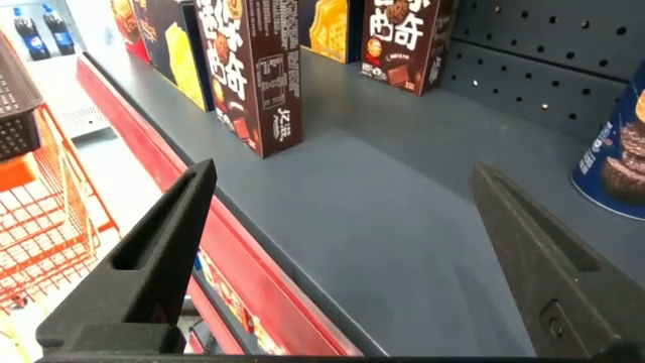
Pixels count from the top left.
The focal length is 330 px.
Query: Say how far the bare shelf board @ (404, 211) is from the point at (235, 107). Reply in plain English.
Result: Measured in 3D, the distance from the bare shelf board @ (404, 211) to the point at (235, 107) is 164 millimeters.
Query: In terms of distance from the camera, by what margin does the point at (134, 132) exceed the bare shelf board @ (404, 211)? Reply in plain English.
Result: The front-to-back separation from the bare shelf board @ (404, 211) back to the point at (134, 132) is 106 millimeters.
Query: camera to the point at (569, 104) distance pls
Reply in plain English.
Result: Relative to the camera, the point at (569, 104) sits at a depth of 306 millimeters.
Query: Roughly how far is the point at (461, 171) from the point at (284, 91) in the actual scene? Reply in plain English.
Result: The distance of the point at (461, 171) from the point at (284, 91) is about 158 millimeters.
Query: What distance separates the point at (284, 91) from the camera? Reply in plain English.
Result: From the lens, the point at (284, 91) is about 259 millimeters away.
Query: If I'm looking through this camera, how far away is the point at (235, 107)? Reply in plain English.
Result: The range from the camera to the point at (235, 107) is 281 millimeters.
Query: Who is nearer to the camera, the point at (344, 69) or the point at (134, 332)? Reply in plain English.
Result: In this photo, of the point at (344, 69) and the point at (134, 332), the one closer to the camera is the point at (134, 332).
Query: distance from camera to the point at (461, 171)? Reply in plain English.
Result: The z-distance from the camera to the point at (461, 171) is 274 millimeters.
